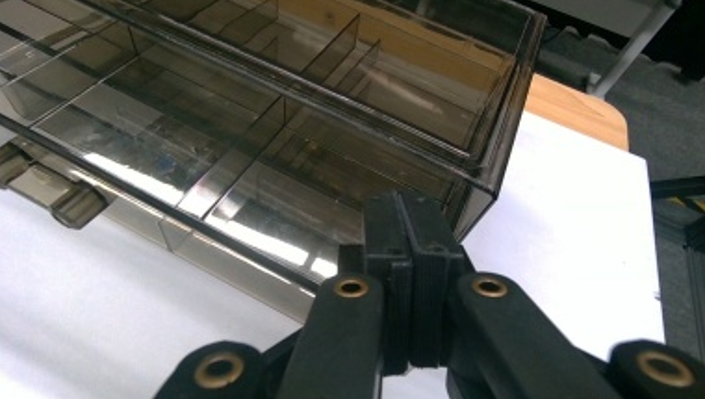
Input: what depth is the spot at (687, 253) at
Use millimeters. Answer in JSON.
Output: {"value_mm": 1271}
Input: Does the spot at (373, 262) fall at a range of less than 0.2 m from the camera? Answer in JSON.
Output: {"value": true}
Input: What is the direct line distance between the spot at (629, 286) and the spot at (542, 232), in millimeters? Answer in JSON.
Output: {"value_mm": 58}
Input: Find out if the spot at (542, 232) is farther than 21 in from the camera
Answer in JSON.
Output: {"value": false}
